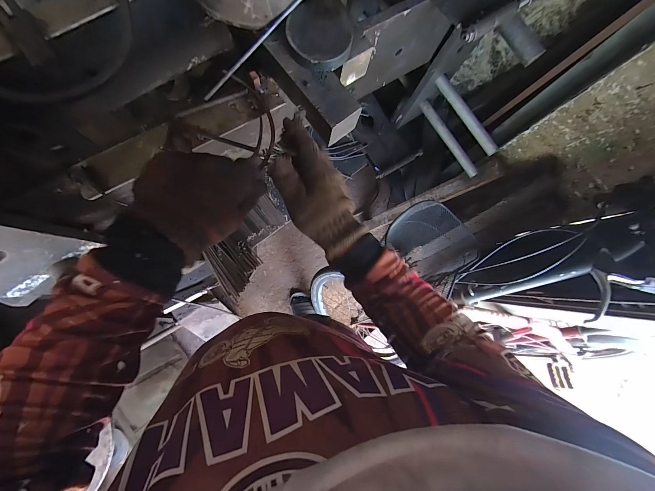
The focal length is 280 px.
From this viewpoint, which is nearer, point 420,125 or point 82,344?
point 82,344

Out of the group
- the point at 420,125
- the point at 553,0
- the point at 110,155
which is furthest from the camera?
the point at 420,125

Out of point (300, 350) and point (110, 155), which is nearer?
point (300, 350)

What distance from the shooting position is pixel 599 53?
58.1cm

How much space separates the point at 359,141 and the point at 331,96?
2.268 feet

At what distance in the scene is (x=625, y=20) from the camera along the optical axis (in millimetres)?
517

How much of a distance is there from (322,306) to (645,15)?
3.796 ft

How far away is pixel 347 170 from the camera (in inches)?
38.64

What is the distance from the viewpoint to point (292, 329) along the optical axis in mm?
343

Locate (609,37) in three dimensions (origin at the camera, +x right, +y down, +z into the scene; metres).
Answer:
(0.561, -0.416, 0.551)

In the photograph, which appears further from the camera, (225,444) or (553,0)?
(553,0)

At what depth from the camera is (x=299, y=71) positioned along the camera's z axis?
1.116 feet

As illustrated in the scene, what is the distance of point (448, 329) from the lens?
315 mm

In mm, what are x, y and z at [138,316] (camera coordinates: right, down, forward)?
(-165, 62, 242)

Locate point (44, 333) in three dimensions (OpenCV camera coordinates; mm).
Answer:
(-214, 66, 209)

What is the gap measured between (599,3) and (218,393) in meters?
1.018

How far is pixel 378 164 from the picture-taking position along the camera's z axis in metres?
1.010

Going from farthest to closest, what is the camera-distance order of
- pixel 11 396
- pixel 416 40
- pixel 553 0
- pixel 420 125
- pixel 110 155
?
pixel 420 125, pixel 553 0, pixel 416 40, pixel 110 155, pixel 11 396

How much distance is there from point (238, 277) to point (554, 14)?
108.6cm

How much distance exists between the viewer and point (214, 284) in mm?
1044

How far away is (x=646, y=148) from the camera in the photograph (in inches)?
22.43

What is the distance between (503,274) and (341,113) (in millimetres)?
548

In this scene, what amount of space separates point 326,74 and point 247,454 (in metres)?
0.393
